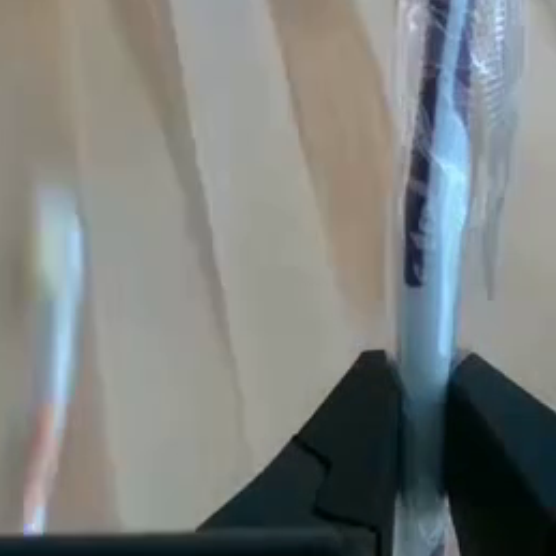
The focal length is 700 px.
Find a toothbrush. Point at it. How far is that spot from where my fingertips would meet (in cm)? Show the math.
Where the fingertips would meet: pixel (431, 386), depth ≈ 10.9 cm
Toothbrush: pixel (59, 243), depth ≈ 25.6 cm
Forward = object depth − fingertip depth = 25.6 − 10.9 = 14.7 cm
Right of the fingertips ≈ -12.2 cm
Down from the fingertips ≈ -2.7 cm
Straight-line distance = √(forward² + right² + down²) = √(14.7² + (-12.2)² + (-2.7)²) = 19.3 cm
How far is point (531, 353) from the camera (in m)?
0.264
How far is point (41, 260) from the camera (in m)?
0.252
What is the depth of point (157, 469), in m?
0.228
